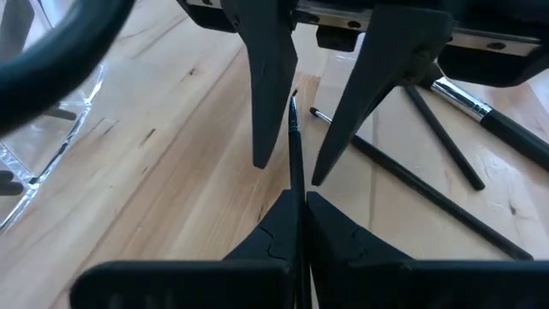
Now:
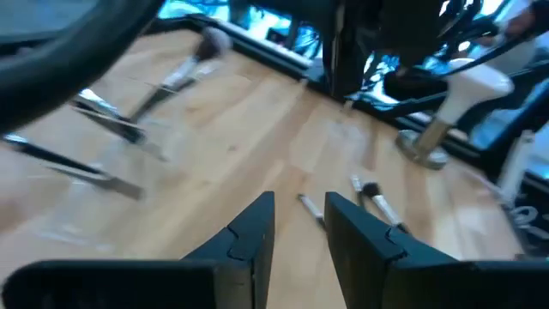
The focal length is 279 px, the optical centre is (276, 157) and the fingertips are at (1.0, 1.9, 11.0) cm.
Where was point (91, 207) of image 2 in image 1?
out of view
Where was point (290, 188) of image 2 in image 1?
[302, 98]
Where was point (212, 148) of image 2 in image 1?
[160, 75]
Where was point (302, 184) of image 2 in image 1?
[315, 91]
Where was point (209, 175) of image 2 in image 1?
[156, 121]
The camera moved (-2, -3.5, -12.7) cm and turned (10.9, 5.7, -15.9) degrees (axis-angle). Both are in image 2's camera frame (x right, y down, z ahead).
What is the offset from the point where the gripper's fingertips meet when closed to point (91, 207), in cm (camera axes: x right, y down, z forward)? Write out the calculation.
In image 1: out of view, so can't triangulate
Depth by eye ≈ 23.7 cm
Right of the camera ≈ -15.9 cm
Down from the camera ≈ 4.3 cm
From the fingertips = (right, down, depth) − fingertips = (-15.9, 4.3, 23.7) − (1.0, 1.9, 11.0) = (-16.9, 2.4, 12.7) cm
If I closed now, would that point be between the fingertips? no
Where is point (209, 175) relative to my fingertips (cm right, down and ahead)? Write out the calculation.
In image 1: (156, 121)
Lens distortion: small
Without the rotation = (156, 121) rotated by (-10.9, -5.7, 15.9) degrees = (132, 137)
Shift in x = 132 − 209 = -77 px
Pixels from centre = 132 − 276 = -144 px
Depth = (focal length × move right − pixels from centre × move ahead) ÷ shift = (279 × (-2) − (-144) × (-12.7)) ÷ (-77) = (-558 − 1828.8) ÷ (-77) = -2386.8 ÷ (-77) = 31.0 cm
Right of the camera = (x − centre x) × depth ÷ focal length = (209 − 276) × 31.0 ÷ 279 = -7.4 cm
Down from the camera = (y − centre y) × depth ÷ focal length = (175 − 157) × 31.0 ÷ 279 = 2.0 cm
From the fingertips = (right, down, depth) − fingertips = (-7.4, 2.0, 31.0) − (1.0, 1.9, 11.0) = (-8.4, 0.1, 20.0) cm
If I closed now, would that point be between the fingertips? no
